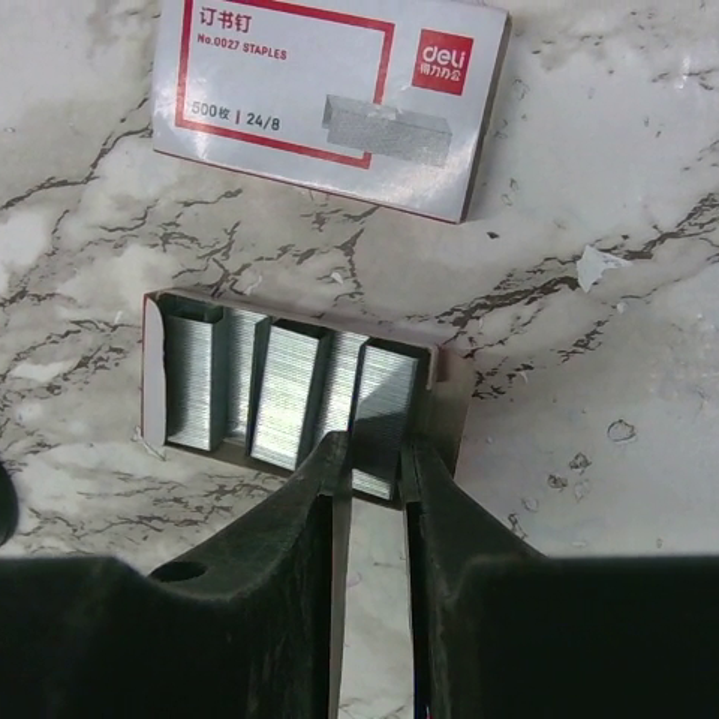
### The cardboard box located at (327, 96) within 2 inches of the fingers' ends?
No

